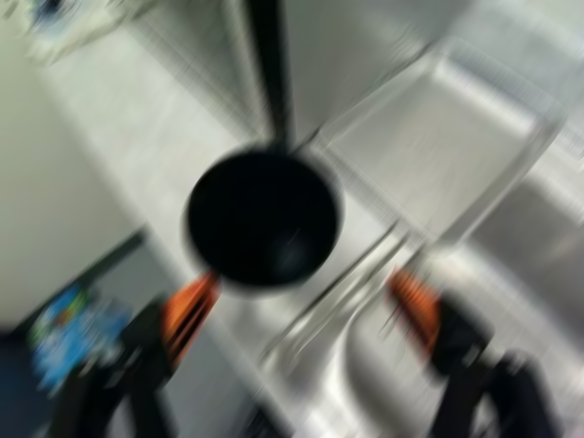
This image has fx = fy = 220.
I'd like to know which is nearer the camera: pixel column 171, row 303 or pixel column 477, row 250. Pixel column 171, row 303
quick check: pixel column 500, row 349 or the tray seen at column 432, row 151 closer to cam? The tray seen at column 432, row 151
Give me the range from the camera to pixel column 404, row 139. 33.3 centimeters
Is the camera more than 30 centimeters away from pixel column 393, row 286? No
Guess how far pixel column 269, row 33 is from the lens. 15.4 centimeters
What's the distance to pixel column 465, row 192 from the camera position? 30.2 centimeters
